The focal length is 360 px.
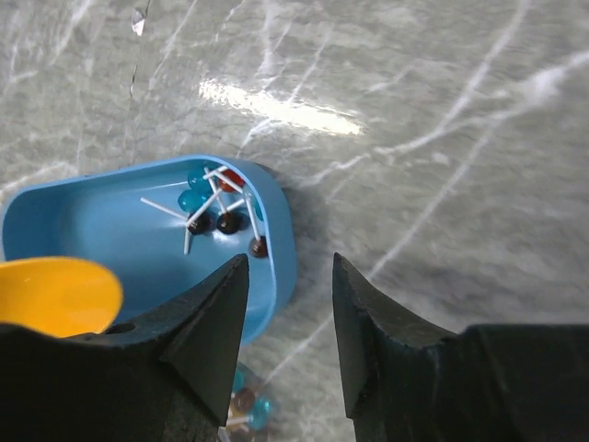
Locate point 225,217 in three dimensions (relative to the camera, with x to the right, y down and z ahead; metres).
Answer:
(-0.043, -0.001, 0.209)

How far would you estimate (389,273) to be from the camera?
0.200 metres

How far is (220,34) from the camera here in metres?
0.213

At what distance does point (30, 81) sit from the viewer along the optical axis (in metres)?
0.263

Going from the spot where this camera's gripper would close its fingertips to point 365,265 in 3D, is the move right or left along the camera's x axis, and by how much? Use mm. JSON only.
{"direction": "right", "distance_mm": 42}

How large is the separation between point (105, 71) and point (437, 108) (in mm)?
214

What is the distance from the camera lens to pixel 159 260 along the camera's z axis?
0.791ft

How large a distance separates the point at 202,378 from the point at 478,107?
0.171 metres

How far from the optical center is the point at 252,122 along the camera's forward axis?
0.702ft

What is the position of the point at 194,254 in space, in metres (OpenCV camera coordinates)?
(-0.068, 0.023, 0.232)

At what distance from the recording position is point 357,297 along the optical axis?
9.8cm

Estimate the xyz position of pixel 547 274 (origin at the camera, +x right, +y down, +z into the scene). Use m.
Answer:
(0.121, 0.027, 0.177)

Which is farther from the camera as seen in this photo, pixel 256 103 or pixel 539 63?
pixel 256 103

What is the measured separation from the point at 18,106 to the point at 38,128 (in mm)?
24

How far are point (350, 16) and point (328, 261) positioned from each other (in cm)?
13.4

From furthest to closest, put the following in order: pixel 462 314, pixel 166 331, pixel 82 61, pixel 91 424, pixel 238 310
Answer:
pixel 82 61 → pixel 462 314 → pixel 238 310 → pixel 166 331 → pixel 91 424

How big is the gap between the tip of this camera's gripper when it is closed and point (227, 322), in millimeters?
44

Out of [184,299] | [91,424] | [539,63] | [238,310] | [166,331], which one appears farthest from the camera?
[539,63]

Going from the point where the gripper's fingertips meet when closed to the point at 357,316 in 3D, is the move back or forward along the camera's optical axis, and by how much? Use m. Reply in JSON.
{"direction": "back", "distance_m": 0.064}

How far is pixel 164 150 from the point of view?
235 mm

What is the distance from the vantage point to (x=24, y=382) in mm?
36

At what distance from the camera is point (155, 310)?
90 mm

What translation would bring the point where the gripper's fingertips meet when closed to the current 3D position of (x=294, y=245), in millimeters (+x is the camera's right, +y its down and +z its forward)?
(1, -4, 55)

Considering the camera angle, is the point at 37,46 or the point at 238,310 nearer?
the point at 238,310

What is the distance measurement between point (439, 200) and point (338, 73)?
87mm

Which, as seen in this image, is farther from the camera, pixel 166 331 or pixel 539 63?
pixel 539 63

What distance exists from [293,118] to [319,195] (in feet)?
0.153
